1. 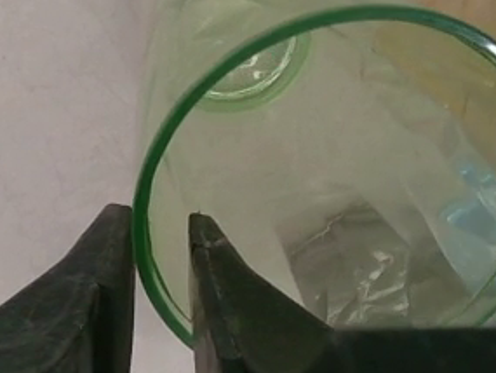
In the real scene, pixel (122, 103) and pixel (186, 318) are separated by 14 centimetres, point to point.
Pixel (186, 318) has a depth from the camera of 14 centimetres.
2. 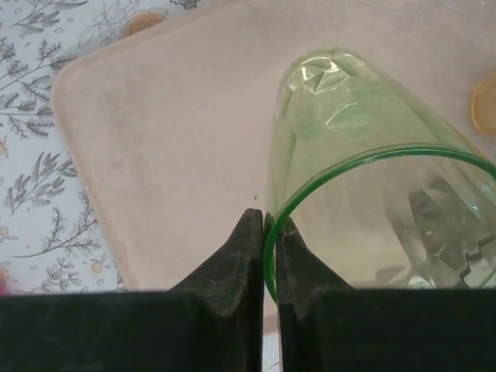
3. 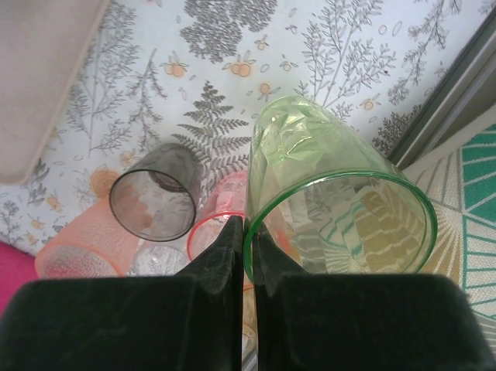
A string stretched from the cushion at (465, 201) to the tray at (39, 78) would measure 37 centimetres.
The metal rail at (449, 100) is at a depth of 27 centimetres.
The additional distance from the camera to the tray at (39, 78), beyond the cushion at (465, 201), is 7 centimetres.
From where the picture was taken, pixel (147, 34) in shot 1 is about 26 centimetres away.
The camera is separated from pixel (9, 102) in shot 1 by 26 centimetres.
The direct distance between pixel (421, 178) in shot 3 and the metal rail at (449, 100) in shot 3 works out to 10 centimetres.
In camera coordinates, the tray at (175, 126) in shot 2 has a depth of 34 centimetres.
